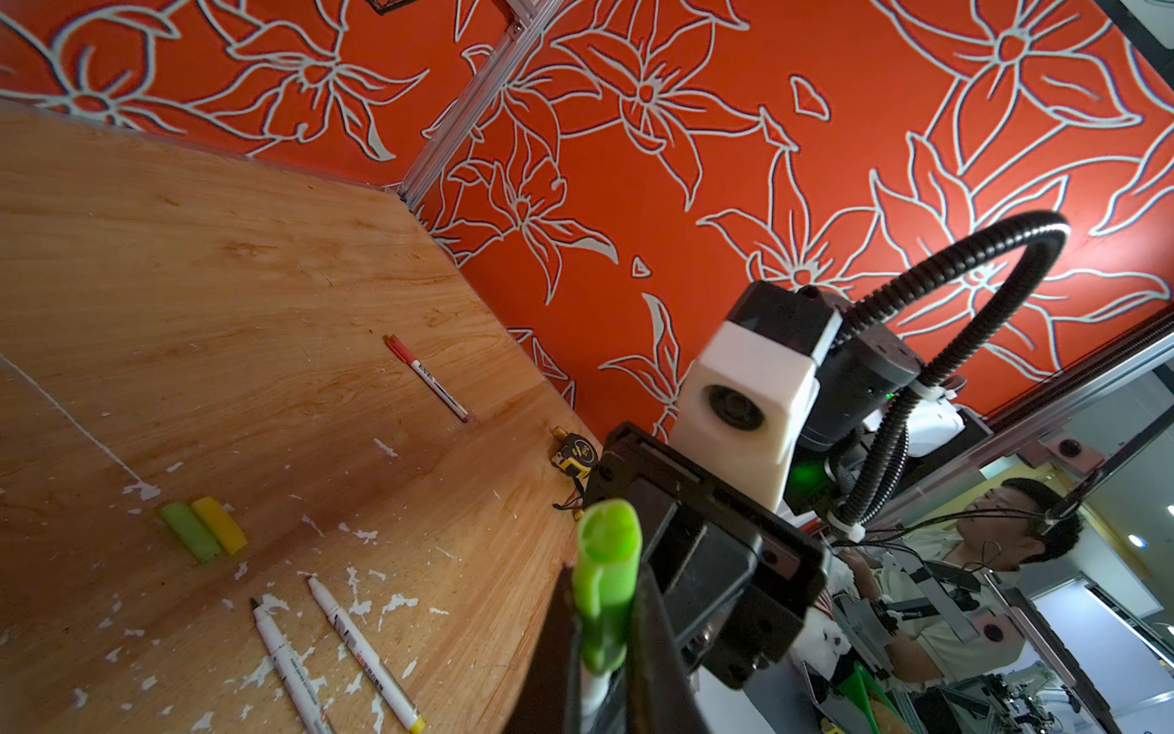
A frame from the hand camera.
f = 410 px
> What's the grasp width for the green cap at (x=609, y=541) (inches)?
0.5 in.
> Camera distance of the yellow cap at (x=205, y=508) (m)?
0.282 m.
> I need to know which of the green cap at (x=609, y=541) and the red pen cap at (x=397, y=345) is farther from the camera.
The red pen cap.
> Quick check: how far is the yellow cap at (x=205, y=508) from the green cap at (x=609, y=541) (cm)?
34.9 cm.
